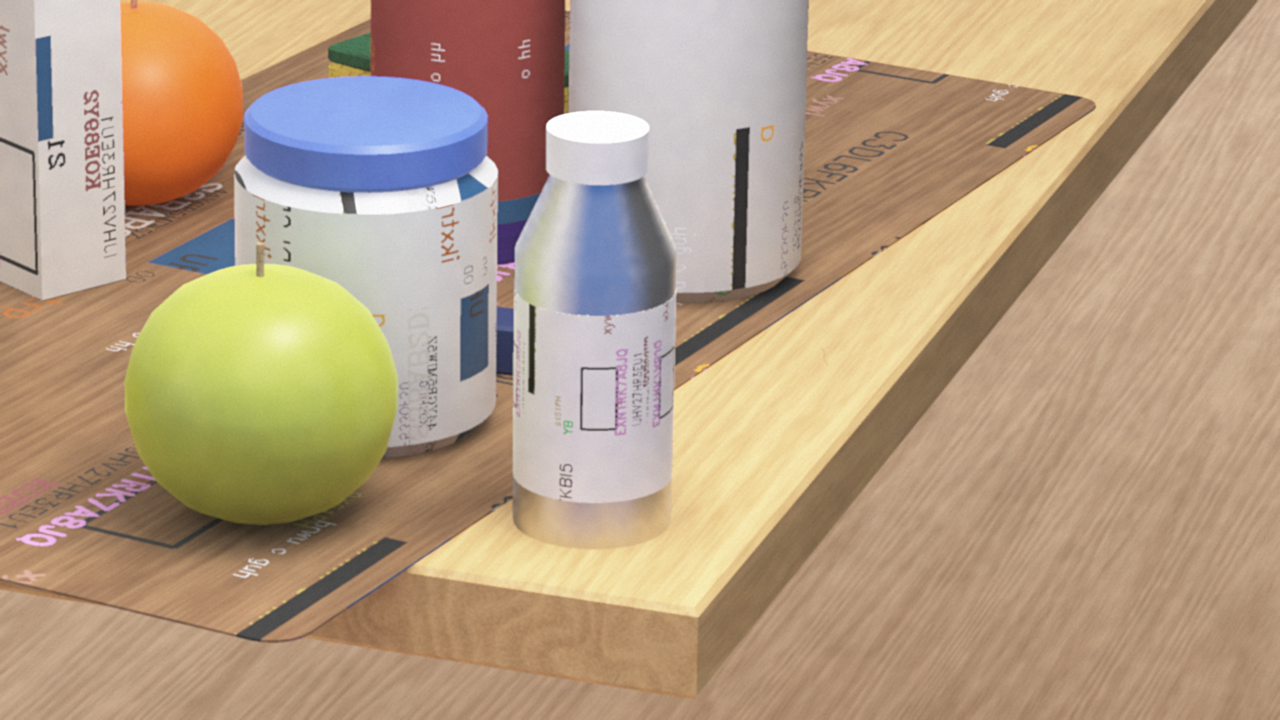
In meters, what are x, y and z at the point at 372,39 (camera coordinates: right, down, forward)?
(-0.093, -0.111, 1.667)

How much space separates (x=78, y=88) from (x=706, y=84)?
0.21m

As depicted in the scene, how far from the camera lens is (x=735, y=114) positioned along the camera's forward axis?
1.61 meters

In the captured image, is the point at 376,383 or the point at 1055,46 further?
the point at 1055,46

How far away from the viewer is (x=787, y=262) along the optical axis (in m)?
1.65

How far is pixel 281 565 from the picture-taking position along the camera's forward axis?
1.42 metres

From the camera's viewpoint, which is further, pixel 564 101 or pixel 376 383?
pixel 564 101

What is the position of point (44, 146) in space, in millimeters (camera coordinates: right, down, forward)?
(-199, -71, 1610)

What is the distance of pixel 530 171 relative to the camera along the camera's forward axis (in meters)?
1.67

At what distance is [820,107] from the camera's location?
1.85m

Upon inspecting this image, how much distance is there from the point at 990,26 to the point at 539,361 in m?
0.58

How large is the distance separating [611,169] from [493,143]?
25.4 centimetres

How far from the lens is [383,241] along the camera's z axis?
1469 millimetres

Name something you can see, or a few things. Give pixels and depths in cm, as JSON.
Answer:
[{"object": "jar", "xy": [386, 229], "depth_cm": 146.8}]

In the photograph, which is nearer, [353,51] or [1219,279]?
[353,51]

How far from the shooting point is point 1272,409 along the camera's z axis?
3.59m

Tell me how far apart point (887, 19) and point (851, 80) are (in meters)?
0.09

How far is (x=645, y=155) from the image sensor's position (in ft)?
4.64
